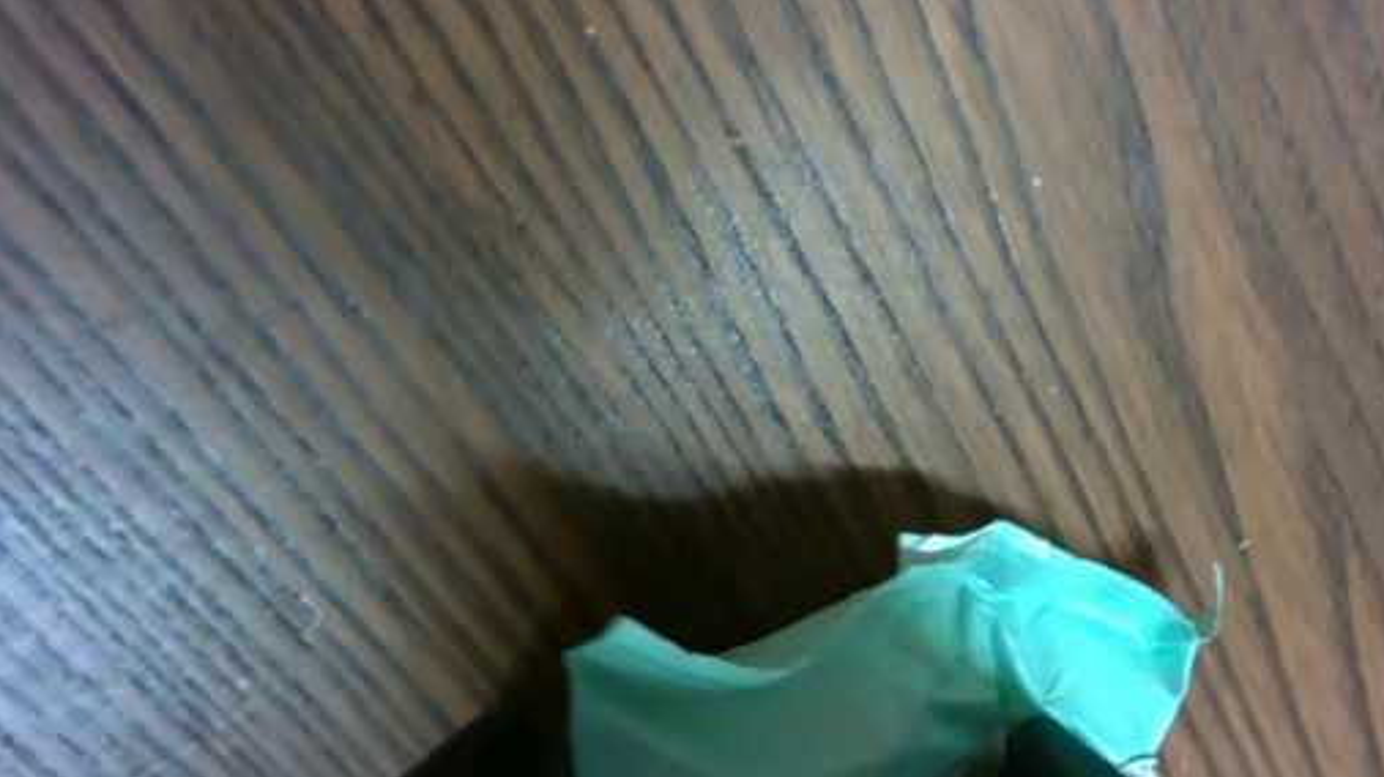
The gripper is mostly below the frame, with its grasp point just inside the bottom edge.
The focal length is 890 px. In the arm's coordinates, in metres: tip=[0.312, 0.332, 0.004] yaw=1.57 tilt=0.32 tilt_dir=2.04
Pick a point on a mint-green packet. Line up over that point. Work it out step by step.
Mint-green packet: pixel (860, 726)
Where the gripper would land: (770, 759)
Offset right in the image: about 0.007 m
Offset up in the image: about 0.008 m
Image right, in the arm's axes = (cos(yaw), sin(yaw)) = (cos(1.57), sin(1.57)) = (0.001, 1.000)
Image up, in the arm's axes = (-sin(yaw), cos(yaw)) = (-1.000, 0.001)
Move = offset right * image right + offset up * image up = 0.007 * (0.001, 1.000) + 0.008 * (-1.000, 0.001) = (-0.008, 0.007) m
Goal = tip + move = (0.312, 0.332) + (-0.008, 0.007) = (0.304, 0.339) m
Length of the move = sqrt((-0.008)^2 + 0.007^2) = 0.011 m
Lined up before the move (within 0.02 m)? 0.011 < 0.02, so yes
